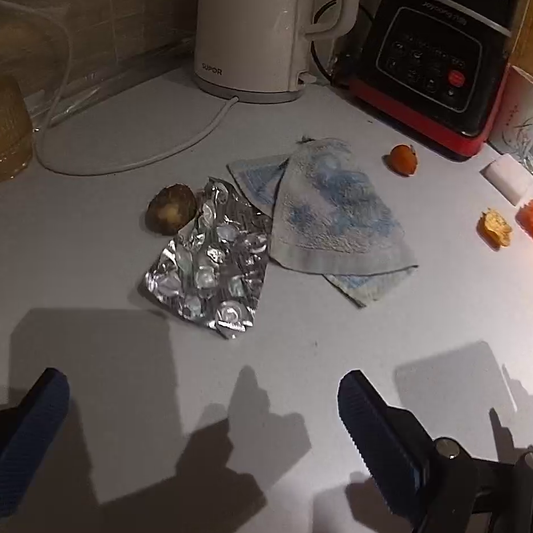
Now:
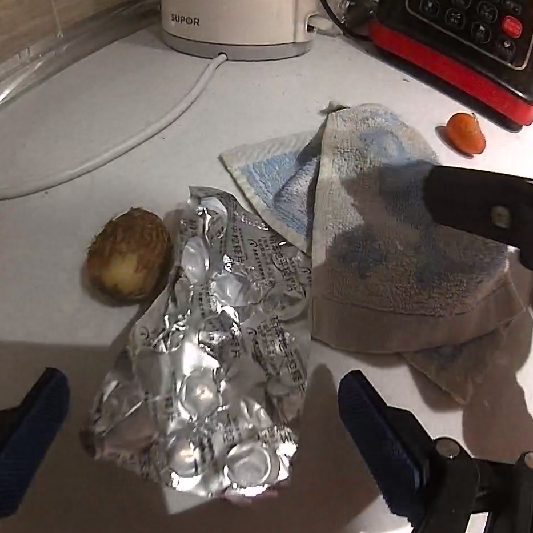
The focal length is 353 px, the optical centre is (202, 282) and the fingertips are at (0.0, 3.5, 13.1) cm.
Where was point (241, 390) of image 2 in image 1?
[229, 279]
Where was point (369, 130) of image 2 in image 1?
[319, 153]
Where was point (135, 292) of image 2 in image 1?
[176, 224]
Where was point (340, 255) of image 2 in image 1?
[289, 218]
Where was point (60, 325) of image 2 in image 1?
[126, 243]
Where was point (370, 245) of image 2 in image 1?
[307, 214]
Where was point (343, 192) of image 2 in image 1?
[295, 186]
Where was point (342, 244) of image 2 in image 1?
[291, 212]
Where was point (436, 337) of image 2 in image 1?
[347, 267]
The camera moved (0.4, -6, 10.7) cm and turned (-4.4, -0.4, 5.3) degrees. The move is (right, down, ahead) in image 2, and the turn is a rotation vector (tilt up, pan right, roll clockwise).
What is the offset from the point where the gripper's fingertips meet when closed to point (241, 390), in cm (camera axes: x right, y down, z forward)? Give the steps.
Match in image 1: (229, 279)
Lens distortion: small
Without the rotation = (229, 279) rotated by (4.4, 0.4, -5.3) degrees = (230, 249)
Shift in y = 249 − 390 = -141 px
Pixels from centre = 249 − 282 = -33 px
Depth = (focal length × move down − pixels from centre × move ahead) / shift = (353 × (-6) − (-33) × 10.7) / (-141) = (-2118 − (-353.1)) / (-141) = -1764.9 / (-141) = 12.5 cm
Right of the camera ≈ 1.5 cm
Down from the camera ≈ 4.0 cm
Offset = (right, down, depth) − fingertips = (1.5, 4.0, 12.5) − (0.0, 3.5, 13.1) = (1.5, 0.5, -0.6) cm
Between the fingers? yes
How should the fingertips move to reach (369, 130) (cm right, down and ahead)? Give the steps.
Match in image 1: (319, 153)
Lens distortion: too large to triangulate
Depth by eye ≈ 15.8 cm
Right of the camera ≈ 8.8 cm
Down from the camera ≈ -8.0 cm
Offset = (right, down, depth) − fingertips = (8.8, -8.0, 15.8) − (0.0, 3.5, 13.1) = (8.8, -11.5, 2.7) cm
Between the fingers? no
